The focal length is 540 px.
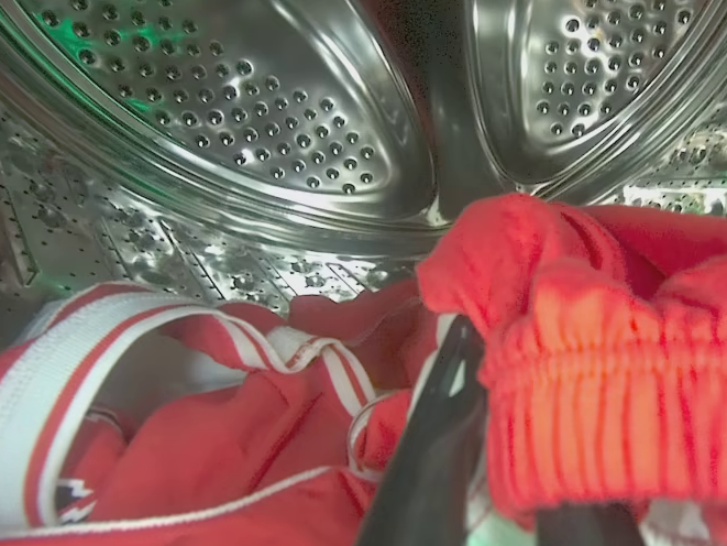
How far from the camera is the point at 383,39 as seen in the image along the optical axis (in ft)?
1.20

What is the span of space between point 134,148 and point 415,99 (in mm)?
199

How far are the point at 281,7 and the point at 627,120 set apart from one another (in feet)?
0.81

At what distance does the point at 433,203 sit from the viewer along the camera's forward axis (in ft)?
1.45

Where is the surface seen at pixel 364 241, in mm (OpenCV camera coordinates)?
(3, -24, 447)

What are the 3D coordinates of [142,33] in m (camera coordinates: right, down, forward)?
(-0.140, -0.156, 0.390)

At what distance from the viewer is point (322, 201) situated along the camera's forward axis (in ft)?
1.45

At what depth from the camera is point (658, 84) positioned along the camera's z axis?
12.93 inches

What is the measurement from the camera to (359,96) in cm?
39.4

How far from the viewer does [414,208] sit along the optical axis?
0.44 meters

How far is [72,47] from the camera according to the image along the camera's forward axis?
0.40m

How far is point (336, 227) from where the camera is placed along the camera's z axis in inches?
17.66

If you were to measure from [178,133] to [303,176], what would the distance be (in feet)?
0.29

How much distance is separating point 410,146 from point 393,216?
0.06 meters

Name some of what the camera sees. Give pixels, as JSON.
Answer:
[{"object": "red clothes", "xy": [652, 403]}]
